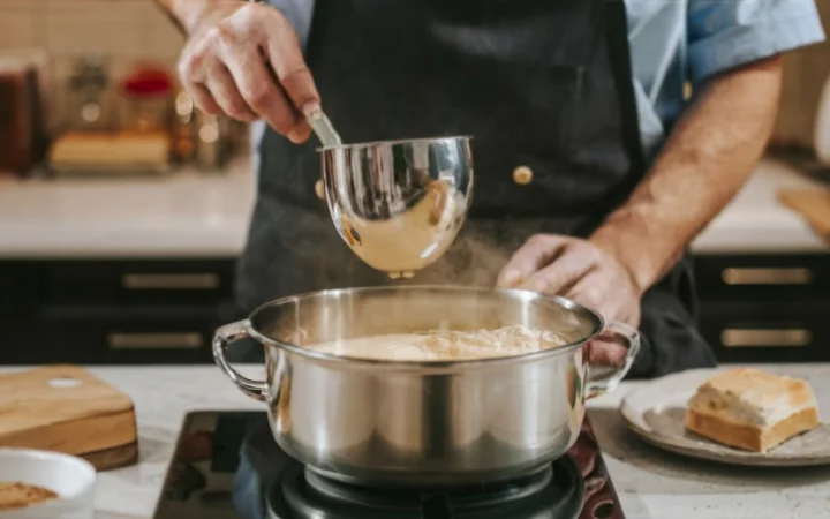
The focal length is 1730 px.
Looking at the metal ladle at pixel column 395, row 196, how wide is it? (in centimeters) Around 10.4 cm across.
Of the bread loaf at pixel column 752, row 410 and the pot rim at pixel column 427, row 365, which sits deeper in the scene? The bread loaf is the farther one.
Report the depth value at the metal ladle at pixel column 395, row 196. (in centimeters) I'd estimate 131.7 cm.
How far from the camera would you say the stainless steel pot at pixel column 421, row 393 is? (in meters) Estimated at 1.089 m.
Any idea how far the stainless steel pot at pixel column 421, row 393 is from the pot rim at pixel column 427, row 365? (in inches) It comes to 0.9 in.
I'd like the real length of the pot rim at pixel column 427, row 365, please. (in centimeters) I make the pot rim at pixel column 427, row 365 about 23.0 cm.
